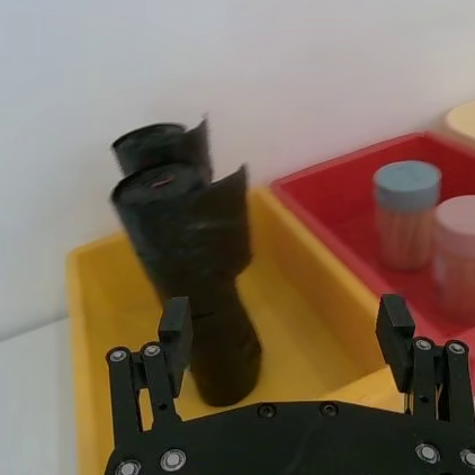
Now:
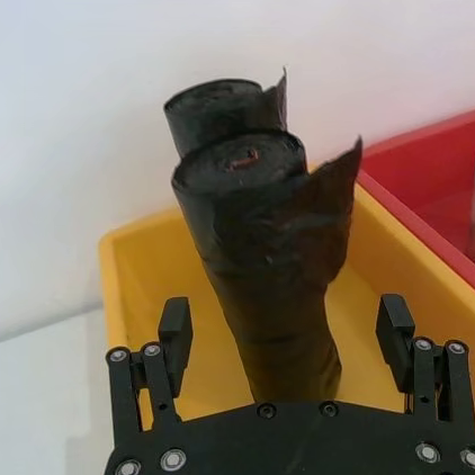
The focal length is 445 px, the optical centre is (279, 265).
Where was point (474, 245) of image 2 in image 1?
[379, 251]
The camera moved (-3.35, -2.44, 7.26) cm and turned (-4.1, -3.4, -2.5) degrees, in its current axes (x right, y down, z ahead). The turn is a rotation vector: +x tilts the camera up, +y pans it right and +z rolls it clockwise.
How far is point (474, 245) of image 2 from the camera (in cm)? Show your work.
In image 1: (379, 251)
Lens distortion: small
Without the rotation = (379, 251) rotated by (4.1, 3.4, 2.5) degrees = (409, 224)
Parallax in x = 409 - 474 = -65 px
Pixels from centre = 409 - 279 = 130 px
Depth = (focal length · move right - pixels from centre · move ahead) / parallax = (445 · (-3.35) - 130 · 7.26) / (-65) = (-1490.75 - 943.8) / (-65) = -2434.55 / (-65) = 37.5 cm
